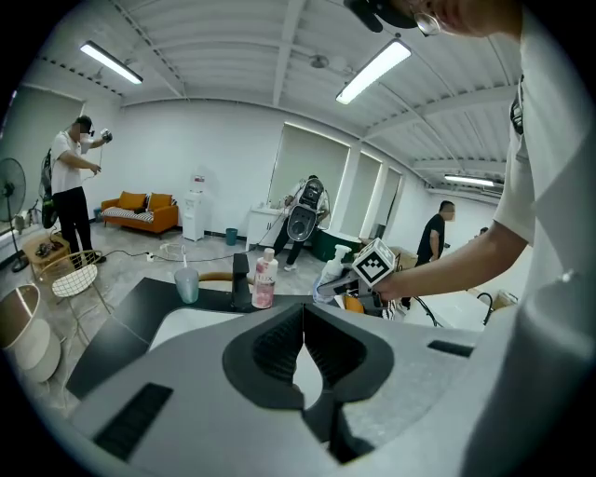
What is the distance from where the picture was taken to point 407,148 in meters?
2.388

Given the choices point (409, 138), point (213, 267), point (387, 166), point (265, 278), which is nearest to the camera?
point (265, 278)

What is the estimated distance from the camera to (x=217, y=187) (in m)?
2.359

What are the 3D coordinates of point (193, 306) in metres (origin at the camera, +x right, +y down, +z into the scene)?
(-0.344, 0.227, 0.365)

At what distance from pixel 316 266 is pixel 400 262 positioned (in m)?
1.561

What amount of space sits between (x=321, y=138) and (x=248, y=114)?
1536 millimetres

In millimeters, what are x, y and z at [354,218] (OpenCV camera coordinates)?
(1364, -441, 3333)

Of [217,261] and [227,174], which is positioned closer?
[217,261]

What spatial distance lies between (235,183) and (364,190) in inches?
113.91

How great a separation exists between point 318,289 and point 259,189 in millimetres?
2577

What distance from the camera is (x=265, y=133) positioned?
2.282 meters

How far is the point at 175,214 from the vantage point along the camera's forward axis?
2221 millimetres

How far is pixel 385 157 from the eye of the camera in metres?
2.940

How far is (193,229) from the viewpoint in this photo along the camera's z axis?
2.130m

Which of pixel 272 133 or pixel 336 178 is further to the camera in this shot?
pixel 336 178

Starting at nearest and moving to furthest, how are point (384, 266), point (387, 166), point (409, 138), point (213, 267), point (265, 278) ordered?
1. point (384, 266)
2. point (265, 278)
3. point (213, 267)
4. point (409, 138)
5. point (387, 166)

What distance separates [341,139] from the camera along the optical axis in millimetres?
2619

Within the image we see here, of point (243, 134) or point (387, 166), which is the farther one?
point (387, 166)

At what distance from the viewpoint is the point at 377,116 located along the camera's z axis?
1.803m

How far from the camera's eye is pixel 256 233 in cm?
232.0

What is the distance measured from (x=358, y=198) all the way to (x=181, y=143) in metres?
4.013

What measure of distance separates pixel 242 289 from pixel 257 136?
2851 mm

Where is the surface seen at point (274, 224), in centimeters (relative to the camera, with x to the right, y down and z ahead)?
(-42.0, -19.0, 233.6)
